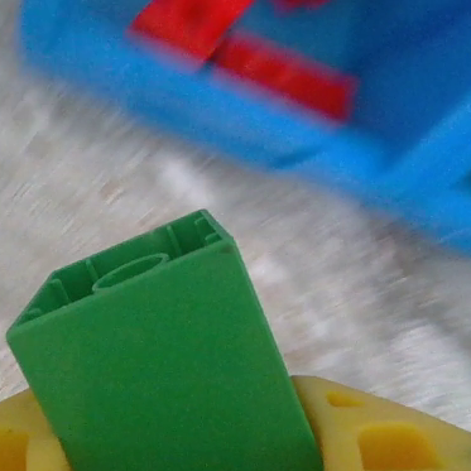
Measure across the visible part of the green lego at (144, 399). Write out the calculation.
Physical span ≈ 3.2 cm
Edges: (58, 435), (276, 346)
Span in pixels = √((276 − 58)² + (435 − 346)²) = 235 px
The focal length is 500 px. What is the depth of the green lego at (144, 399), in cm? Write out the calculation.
Distance = focal length × physical span ÷ span in pixels = 500 × 3.2 ÷ 235 = 6.8 cm
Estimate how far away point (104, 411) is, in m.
0.067
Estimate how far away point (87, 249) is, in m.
0.214
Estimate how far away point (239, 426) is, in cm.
6.8
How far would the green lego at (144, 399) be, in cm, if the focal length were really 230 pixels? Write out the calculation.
Distance = focal length × physical span ÷ span in pixels = 230 × 3.2 ÷ 235 = 3.1 cm
